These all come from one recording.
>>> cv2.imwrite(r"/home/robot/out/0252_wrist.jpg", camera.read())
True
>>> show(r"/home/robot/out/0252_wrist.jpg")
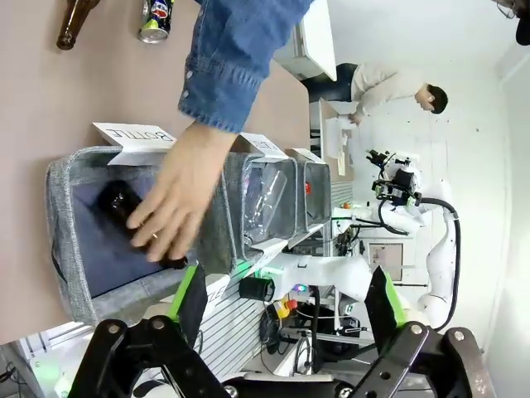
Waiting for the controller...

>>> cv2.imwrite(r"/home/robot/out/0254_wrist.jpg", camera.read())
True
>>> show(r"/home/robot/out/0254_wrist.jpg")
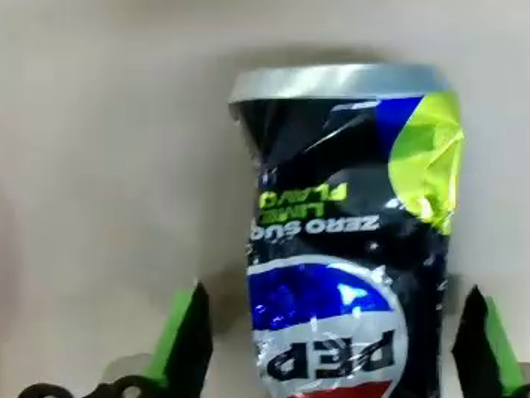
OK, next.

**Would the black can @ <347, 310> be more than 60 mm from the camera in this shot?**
Yes.

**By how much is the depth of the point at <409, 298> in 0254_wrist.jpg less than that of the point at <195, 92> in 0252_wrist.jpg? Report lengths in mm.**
202

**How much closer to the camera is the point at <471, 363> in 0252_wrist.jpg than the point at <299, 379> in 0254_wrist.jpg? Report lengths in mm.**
43

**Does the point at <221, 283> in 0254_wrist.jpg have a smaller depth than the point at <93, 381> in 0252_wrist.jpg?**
No.

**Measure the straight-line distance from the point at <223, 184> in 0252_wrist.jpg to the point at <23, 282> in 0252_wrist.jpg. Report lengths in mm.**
397

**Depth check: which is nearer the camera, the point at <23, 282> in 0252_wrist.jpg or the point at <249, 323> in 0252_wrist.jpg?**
point at <23, 282> in 0252_wrist.jpg

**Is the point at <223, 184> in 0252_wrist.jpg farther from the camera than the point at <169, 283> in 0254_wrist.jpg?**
Yes.

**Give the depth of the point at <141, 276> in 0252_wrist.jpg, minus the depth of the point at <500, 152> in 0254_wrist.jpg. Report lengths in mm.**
346

